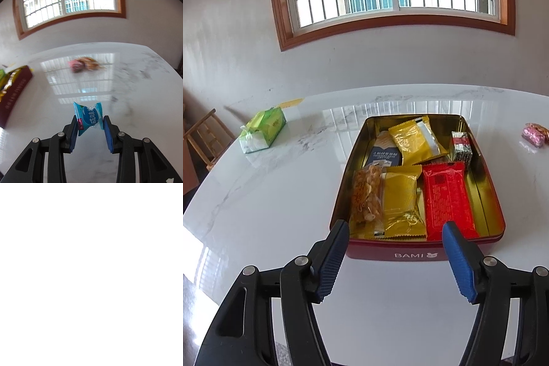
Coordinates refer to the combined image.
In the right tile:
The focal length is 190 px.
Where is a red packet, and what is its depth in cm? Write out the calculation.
Location: (448, 199)
Edges: (424, 203), (469, 199)
Apparent size = sqrt((469 - 424)**2 + (203 - 199)**2) = 45 px
Physical size ~ 5.6 cm
Distance from the camera = focal length * physical size / apparent size = 190 * 5.6 / 45 = 23.6 cm
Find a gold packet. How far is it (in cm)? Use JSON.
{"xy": [400, 197], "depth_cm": 23.2}
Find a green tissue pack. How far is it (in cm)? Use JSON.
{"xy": [262, 127], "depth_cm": 38.1}
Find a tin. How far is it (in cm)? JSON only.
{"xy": [493, 199], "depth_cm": 18.9}
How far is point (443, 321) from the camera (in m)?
0.141
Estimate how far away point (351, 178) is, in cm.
24.3
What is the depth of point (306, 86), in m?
1.084
